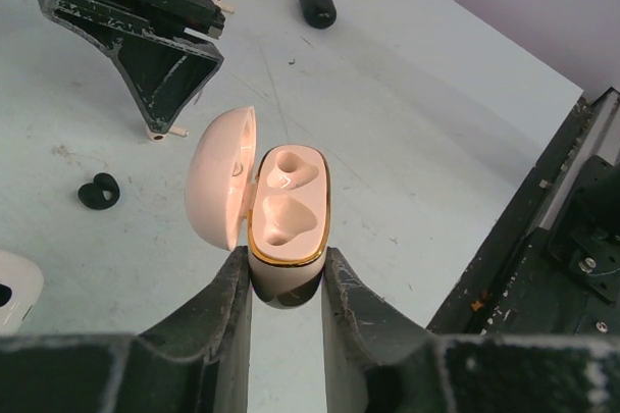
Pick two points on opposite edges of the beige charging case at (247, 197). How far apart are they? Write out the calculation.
True span ≈ 4.2 cm
Edges: (192, 160), (324, 248)
Span in the image = √((324 - 192)² + (248 - 160)²) = 159 px
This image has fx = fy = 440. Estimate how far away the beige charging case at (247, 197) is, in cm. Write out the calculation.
Depth = focal length × true span / span in the image = 440 × 4.2 / 159 = 11.6 cm
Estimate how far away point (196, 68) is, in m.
0.287
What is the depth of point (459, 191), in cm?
40.7
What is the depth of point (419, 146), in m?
0.428
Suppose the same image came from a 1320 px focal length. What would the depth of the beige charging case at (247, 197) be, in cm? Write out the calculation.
Depth = focal length × true span / span in the image = 1320 × 4.2 / 159 = 34.9 cm
